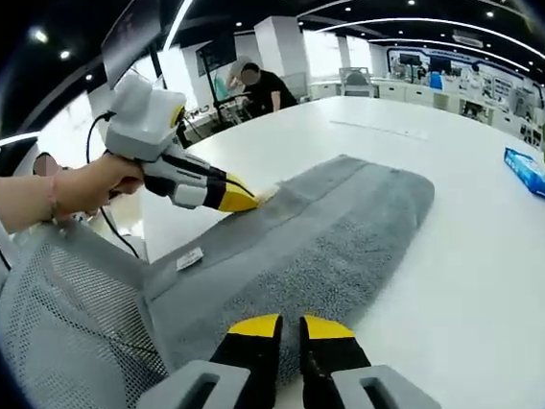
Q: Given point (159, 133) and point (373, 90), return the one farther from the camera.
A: Point (373, 90).
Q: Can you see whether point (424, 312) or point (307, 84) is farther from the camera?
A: Point (307, 84).
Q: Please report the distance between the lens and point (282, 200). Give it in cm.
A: 24.0 cm.
